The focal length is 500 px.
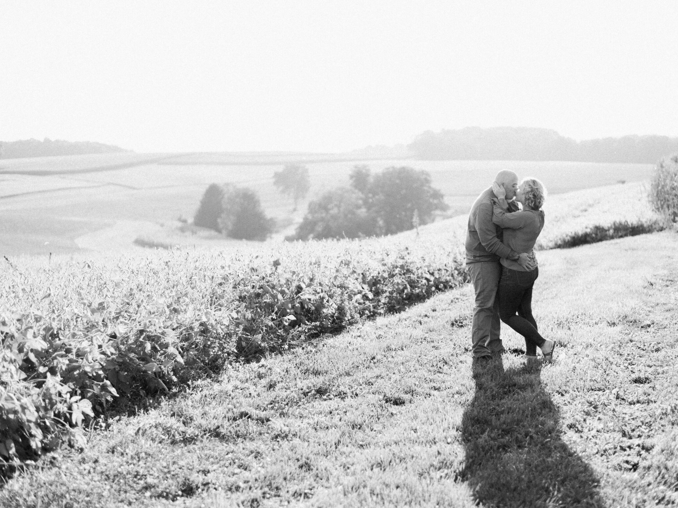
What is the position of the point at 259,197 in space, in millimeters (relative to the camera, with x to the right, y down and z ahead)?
(-5161, -3662, 32601)

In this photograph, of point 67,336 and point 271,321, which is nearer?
point 67,336

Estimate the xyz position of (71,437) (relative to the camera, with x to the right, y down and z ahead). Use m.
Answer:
(-2.25, 1.55, 4.27)

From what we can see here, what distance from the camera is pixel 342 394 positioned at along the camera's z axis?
18.0 feet

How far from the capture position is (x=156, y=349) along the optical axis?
5.64 m

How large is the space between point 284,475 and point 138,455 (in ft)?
4.17

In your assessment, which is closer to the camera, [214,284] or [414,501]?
[414,501]

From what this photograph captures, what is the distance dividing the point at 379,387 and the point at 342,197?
3734 centimetres

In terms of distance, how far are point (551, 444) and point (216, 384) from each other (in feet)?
11.8

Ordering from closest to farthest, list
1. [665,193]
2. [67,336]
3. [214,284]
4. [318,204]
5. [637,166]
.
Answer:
[67,336] → [214,284] → [665,193] → [318,204] → [637,166]

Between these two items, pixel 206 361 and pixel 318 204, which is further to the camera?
pixel 318 204

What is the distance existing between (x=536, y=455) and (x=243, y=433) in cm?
256

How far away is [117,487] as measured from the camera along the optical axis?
12.3ft

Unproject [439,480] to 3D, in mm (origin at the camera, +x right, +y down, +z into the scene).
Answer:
(765, 1727, 3771)

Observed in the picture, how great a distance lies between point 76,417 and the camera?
4066 millimetres

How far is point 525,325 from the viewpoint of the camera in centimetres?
598

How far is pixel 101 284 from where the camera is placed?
6240 mm

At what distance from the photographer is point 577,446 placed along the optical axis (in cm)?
418

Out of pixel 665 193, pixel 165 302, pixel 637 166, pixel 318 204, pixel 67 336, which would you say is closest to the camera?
pixel 67 336

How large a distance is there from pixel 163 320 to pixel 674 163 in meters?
21.3

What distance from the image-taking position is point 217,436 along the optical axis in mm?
4571

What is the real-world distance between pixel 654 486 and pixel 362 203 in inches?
1589

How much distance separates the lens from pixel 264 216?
108ft
